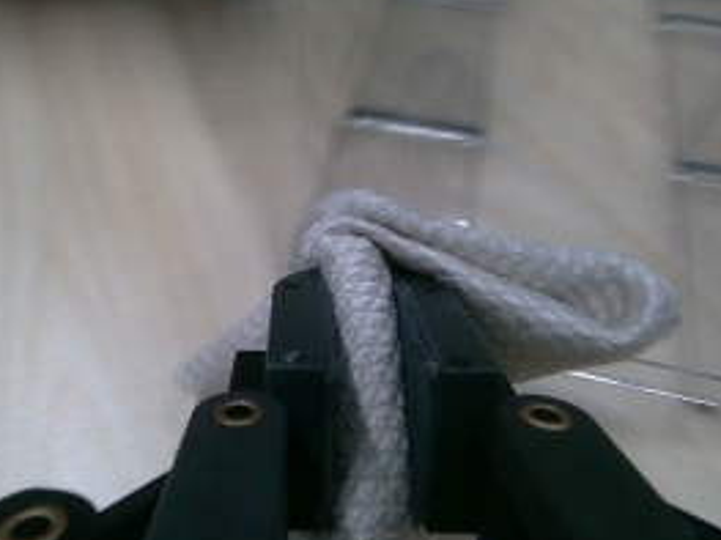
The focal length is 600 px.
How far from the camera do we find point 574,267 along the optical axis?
0.350ft

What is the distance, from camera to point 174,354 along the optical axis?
0.453 ft

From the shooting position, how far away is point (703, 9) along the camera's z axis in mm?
247

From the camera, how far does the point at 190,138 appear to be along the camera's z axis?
18.2 cm

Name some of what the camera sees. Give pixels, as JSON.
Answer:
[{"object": "rope", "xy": [483, 297]}]

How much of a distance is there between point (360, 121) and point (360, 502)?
5.44 inches

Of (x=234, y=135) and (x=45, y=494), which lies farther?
(x=234, y=135)

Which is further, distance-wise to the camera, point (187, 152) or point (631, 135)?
point (631, 135)

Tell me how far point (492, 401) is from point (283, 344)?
2.7 cm

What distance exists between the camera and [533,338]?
105 millimetres

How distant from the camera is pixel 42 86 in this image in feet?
0.626

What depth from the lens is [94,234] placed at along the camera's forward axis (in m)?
0.157

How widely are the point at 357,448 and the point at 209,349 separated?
0.173ft

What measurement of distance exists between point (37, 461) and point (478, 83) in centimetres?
17.6

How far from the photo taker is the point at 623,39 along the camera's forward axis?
231 millimetres

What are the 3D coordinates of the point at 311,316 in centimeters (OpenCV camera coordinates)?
(-0.7, 0.7, 8.7)

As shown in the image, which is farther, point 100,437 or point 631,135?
point 631,135

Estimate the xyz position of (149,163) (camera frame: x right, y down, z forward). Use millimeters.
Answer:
(-64, -32, 174)
